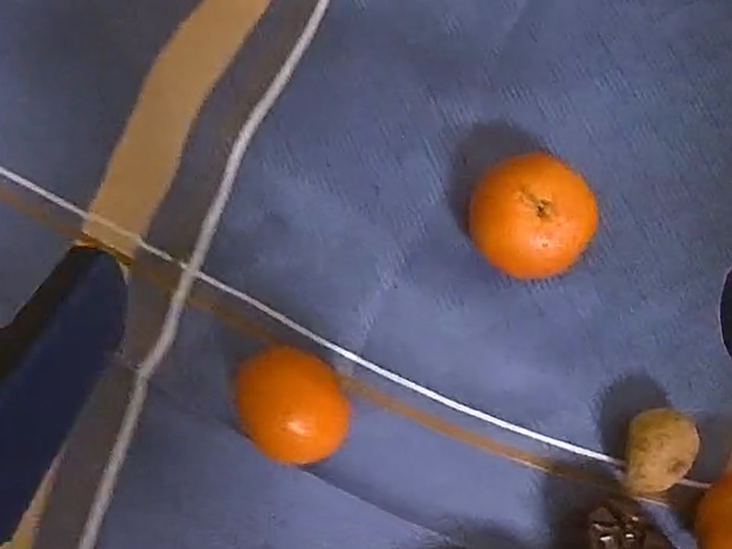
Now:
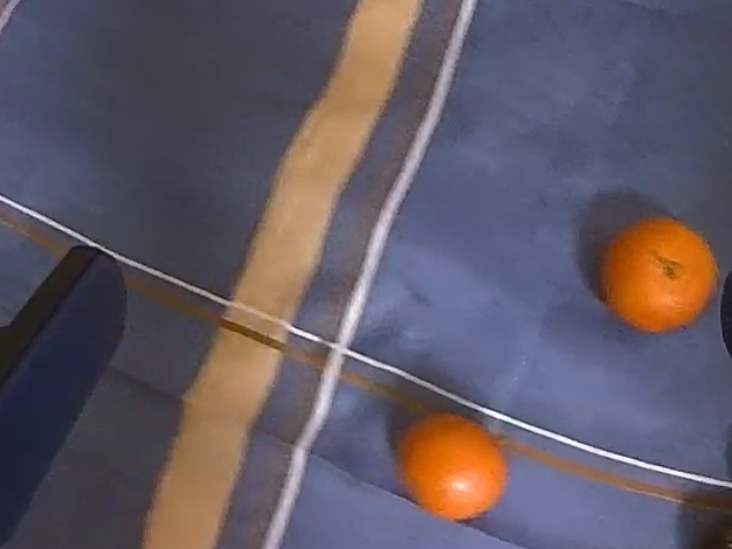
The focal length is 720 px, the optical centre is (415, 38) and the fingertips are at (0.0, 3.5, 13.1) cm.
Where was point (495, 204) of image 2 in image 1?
[363, 128]
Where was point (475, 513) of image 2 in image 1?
[314, 459]
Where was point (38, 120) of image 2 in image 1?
out of view
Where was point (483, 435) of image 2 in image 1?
[326, 374]
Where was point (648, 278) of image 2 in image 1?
[517, 217]
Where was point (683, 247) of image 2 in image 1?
[557, 186]
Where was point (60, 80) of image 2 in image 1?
out of view
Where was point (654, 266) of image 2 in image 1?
[524, 205]
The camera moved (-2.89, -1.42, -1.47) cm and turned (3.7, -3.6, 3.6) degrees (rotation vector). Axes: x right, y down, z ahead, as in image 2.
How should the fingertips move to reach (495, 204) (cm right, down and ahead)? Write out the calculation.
Same point in image 1: (363, 128)
Lens distortion: small
Corrected for the turn = (363, 128) rotated by (-3.7, 3.6, -3.6) degrees = (415, 177)
Disparity in x = 415 - 495 = -80 px
Pixels from centre = 415 - 415 = 0 px
Depth = (focal length * move right - pixels from centre * move ahead) / disparity = (720 * (-2.89) - 0 * (-1.47)) / (-80) = (-2080.8 - 0) / (-80) = -2080.8 / (-80) = 26.0 cm
Right of the camera: about 3.0 cm
Down from the camera: about 6.2 cm
From the fingertips = (right, down, depth) - fingertips = (3.0, 6.2, 26.0) - (0.0, 3.5, 13.1) = (3.0, 2.7, 12.9) cm
Between the fingers? no
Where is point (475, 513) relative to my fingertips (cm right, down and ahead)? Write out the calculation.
Same point in image 1: (314, 459)
Lens distortion: too large to triangulate
Estimated depth: about 18.7 cm
Right of the camera: about 1.9 cm
Down from the camera: about 14.7 cm
From the fingertips = (right, down, depth) - fingertips = (1.9, 14.7, 18.7) - (0.0, 3.5, 13.1) = (1.9, 11.2, 5.6) cm
Between the fingers? no
